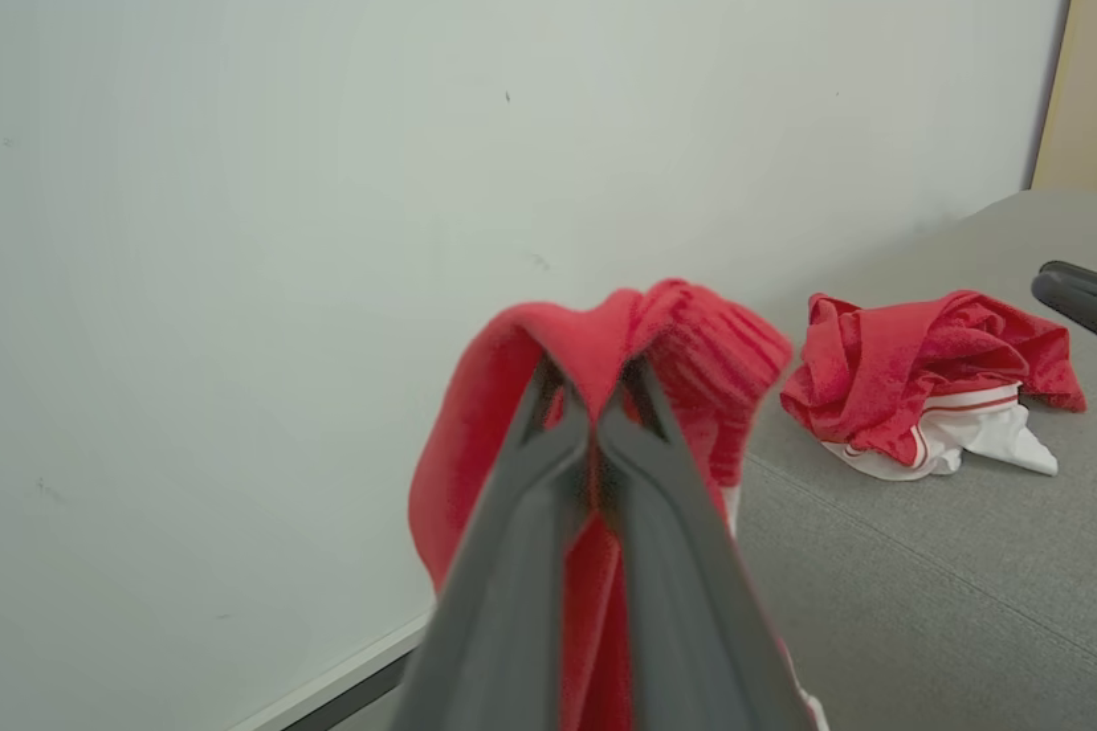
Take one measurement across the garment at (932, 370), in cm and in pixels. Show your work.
Physical size ≈ 12.8 cm
Opposite edges: (930, 300), (935, 471)
Size in pixels = √((935 − 930)² + (471 − 300)²) = 171 px
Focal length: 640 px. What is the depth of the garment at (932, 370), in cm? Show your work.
Distance from the camera = focal length × physical size / size in pixels = 640 × 12.8 / 171 = 47.9 cm
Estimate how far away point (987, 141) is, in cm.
136.5
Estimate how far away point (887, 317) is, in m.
0.495
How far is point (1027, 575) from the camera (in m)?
0.403
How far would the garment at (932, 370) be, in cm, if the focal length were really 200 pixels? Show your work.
Distance from the camera = focal length × physical size / size in pixels = 200 × 12.8 / 171 = 15.0 cm
